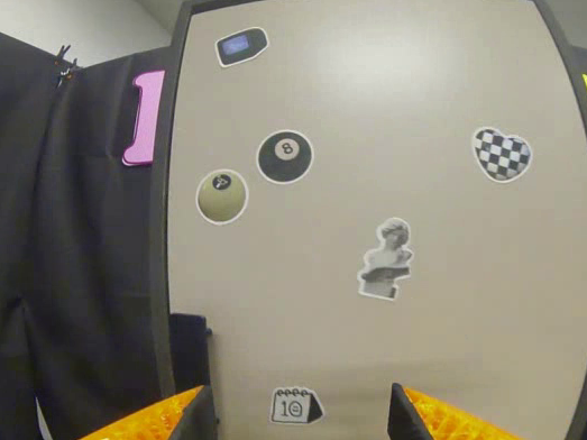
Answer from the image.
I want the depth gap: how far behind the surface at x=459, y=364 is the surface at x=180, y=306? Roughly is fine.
approx. 6 cm

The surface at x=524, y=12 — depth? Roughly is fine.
approx. 24 cm

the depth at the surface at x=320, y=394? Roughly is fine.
approx. 25 cm

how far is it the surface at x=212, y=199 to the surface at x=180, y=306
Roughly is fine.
approx. 11 cm

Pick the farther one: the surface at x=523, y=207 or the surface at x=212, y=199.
the surface at x=212, y=199

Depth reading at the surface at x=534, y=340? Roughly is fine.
approx. 22 cm

